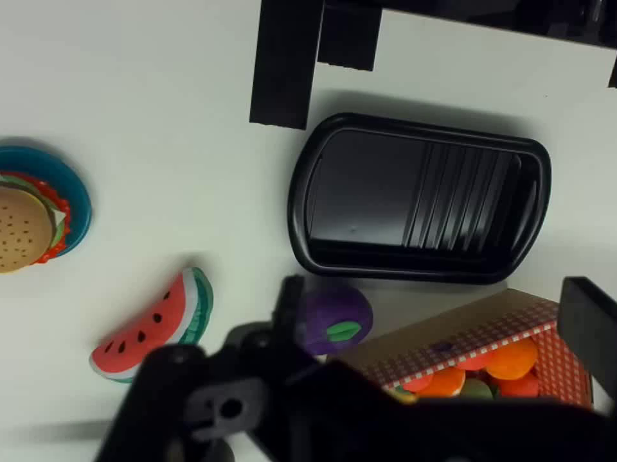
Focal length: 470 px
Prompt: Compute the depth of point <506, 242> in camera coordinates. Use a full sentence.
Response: In camera coordinates, point <506, 242> has a depth of 0.478 m.

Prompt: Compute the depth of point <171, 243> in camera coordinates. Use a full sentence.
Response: In camera coordinates, point <171, 243> has a depth of 0.456 m.

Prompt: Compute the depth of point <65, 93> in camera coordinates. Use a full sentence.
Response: In camera coordinates, point <65, 93> has a depth of 0.401 m.

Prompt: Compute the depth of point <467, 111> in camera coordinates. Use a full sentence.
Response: In camera coordinates, point <467, 111> has a depth of 0.452 m.

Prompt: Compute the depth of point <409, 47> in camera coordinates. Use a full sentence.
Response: In camera coordinates, point <409, 47> has a depth of 0.424 m.

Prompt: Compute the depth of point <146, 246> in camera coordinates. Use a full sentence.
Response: In camera coordinates, point <146, 246> has a depth of 0.454 m.

